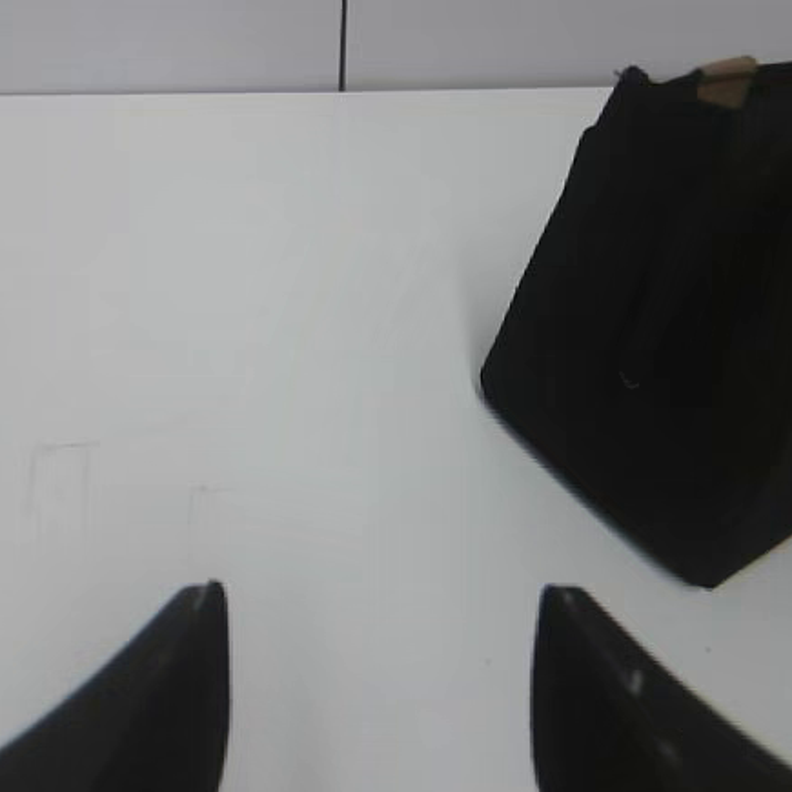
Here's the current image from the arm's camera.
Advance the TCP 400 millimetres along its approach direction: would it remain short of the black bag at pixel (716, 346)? No.
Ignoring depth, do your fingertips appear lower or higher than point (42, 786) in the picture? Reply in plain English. In the picture, the fingertips appear higher than point (42, 786).
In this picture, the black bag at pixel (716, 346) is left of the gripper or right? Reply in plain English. Right, no doubt.
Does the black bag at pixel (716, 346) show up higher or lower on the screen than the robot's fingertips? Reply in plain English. In the camera image, the black bag at pixel (716, 346) appears higher than the robot's fingertips.
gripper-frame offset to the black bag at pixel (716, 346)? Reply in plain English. The gripper should go 130 millimetres right, 25 millimetres down and 231 millimetres forward.
